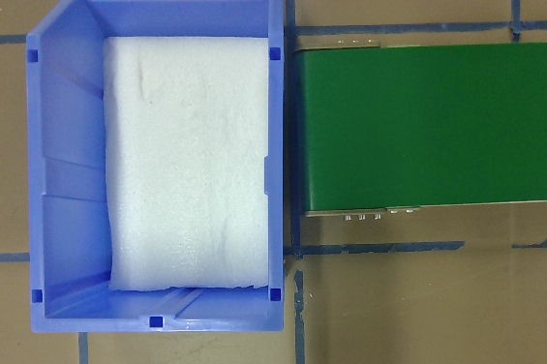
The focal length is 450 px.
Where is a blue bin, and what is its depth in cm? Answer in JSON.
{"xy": [72, 299], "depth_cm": 39.7}
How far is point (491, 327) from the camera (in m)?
0.499
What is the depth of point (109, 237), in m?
0.469
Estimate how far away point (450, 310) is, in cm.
49.8
